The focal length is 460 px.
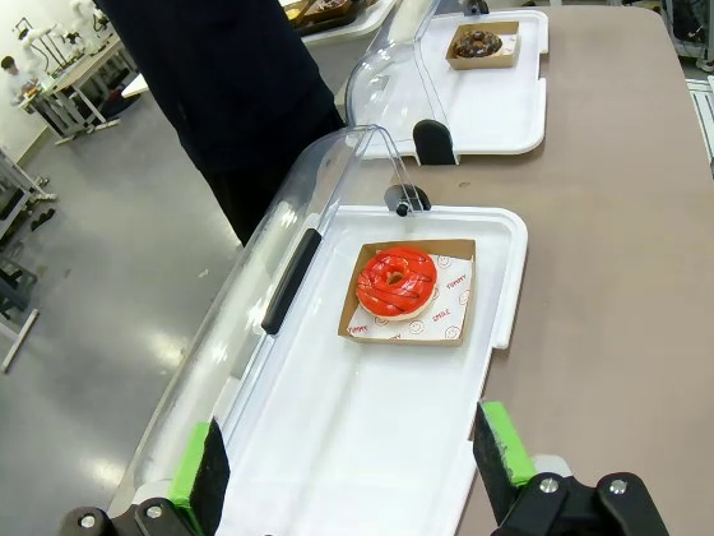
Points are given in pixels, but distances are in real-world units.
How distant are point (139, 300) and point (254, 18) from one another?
6.280 feet

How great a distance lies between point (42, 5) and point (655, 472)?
248.30 inches

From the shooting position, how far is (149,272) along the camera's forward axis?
7.560 feet

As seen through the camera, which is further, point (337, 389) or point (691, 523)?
point (337, 389)

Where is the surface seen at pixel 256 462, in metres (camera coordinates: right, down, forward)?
(-0.109, 0.213, 0.468)

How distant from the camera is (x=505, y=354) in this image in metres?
0.461

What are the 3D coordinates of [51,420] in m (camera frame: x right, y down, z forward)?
(-1.561, 0.777, 1.911)

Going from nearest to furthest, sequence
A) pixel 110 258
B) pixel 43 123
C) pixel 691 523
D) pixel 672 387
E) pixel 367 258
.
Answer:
pixel 691 523 < pixel 672 387 < pixel 367 258 < pixel 110 258 < pixel 43 123

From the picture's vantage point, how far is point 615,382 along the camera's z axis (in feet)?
1.308

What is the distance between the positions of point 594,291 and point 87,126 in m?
5.058

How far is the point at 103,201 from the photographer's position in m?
3.032

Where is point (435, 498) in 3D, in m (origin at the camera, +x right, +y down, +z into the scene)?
(0.075, 0.213, 0.389)

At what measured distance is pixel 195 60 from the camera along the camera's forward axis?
0.640m

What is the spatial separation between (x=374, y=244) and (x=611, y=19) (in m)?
0.719

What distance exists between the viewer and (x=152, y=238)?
8.153 feet

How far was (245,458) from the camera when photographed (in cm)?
47.4

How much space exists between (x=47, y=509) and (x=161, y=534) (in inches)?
91.67

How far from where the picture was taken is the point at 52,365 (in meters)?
2.156

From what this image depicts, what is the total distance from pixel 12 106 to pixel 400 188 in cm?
554.1

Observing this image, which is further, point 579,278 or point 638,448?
point 579,278

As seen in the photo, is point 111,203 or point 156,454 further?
point 111,203

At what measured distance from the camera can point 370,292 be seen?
51.8cm

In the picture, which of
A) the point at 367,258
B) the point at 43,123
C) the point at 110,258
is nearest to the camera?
the point at 367,258
